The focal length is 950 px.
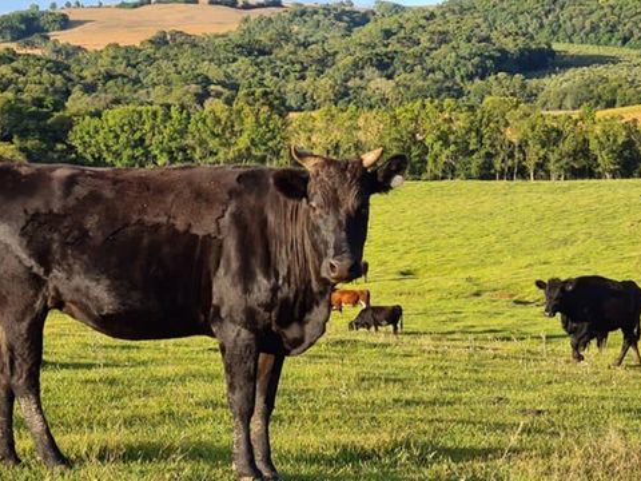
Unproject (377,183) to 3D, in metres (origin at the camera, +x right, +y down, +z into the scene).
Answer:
(0.46, -0.46, 7.77)

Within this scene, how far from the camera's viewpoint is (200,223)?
771 cm

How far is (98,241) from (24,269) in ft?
2.16

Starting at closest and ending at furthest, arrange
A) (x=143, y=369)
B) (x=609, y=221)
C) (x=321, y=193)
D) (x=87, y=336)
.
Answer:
(x=321, y=193)
(x=143, y=369)
(x=87, y=336)
(x=609, y=221)

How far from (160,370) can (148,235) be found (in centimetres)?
799

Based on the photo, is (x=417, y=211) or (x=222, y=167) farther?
(x=417, y=211)

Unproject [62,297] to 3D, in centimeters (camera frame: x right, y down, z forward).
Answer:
(-213, 47, 785)

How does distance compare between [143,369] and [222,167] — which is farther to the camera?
[143,369]

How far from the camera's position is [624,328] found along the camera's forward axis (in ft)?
80.1

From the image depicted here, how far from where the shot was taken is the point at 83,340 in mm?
20524

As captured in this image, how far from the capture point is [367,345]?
903 inches

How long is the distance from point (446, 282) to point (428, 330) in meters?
17.1

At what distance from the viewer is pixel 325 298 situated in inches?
302

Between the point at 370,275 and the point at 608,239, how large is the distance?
15672 mm

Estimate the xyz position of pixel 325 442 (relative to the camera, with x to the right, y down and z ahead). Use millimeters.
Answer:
(44, 1912, 9016)

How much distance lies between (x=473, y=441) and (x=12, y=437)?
15.2 ft

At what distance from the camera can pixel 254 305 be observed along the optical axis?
7.48 meters

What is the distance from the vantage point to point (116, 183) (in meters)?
8.05

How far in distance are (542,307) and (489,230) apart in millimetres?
24428

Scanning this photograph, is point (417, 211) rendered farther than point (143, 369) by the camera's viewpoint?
Yes

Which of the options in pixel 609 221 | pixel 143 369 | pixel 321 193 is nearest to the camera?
pixel 321 193

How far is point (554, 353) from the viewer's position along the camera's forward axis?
85.4ft

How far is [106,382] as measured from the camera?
44.3ft
